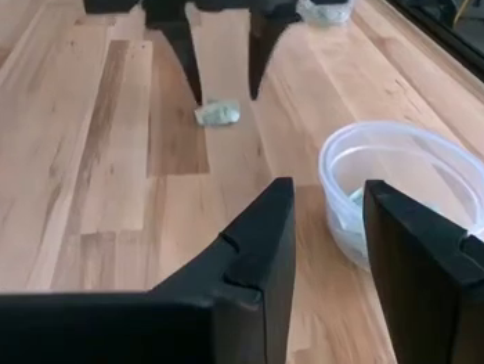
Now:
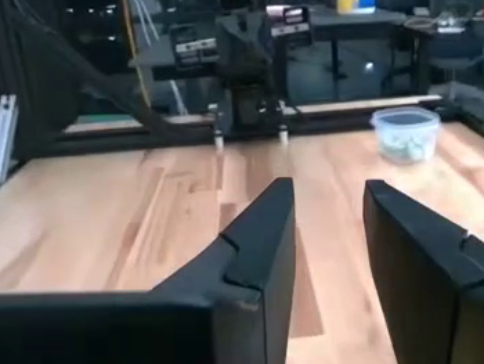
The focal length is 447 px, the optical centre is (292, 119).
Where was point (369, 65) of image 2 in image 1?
out of view
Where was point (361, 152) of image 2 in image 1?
hidden
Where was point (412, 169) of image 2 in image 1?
[326, 30]
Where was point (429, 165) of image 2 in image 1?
[343, 28]
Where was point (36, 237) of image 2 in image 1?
out of view
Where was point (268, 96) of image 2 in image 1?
out of view
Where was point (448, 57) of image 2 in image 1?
out of view
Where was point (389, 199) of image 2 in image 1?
on the gripper
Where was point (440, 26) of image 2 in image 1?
out of view
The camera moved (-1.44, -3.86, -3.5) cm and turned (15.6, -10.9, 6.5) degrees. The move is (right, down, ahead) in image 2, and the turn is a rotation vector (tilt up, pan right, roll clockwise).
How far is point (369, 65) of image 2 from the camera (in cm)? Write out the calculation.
Same point in image 1: out of view, so can't triangulate
Depth ≈ 391.4 cm
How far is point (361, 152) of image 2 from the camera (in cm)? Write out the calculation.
Same point in image 1: hidden, so can't triangulate
Depth ≈ 70.9 cm
